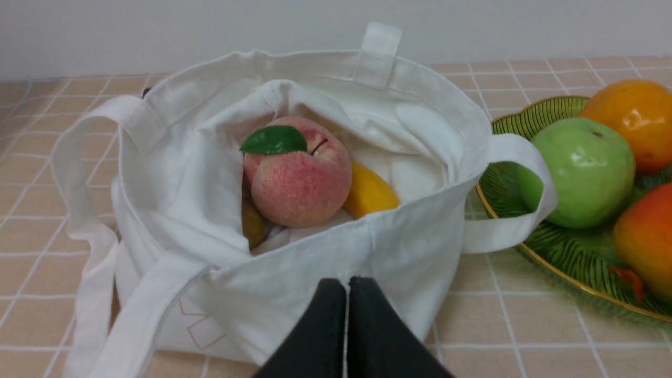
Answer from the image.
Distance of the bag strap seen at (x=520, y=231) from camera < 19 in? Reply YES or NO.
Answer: YES.
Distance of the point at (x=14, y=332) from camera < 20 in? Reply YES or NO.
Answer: YES.
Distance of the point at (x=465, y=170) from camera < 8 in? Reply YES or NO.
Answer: NO.
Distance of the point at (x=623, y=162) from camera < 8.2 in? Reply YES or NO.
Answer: NO.
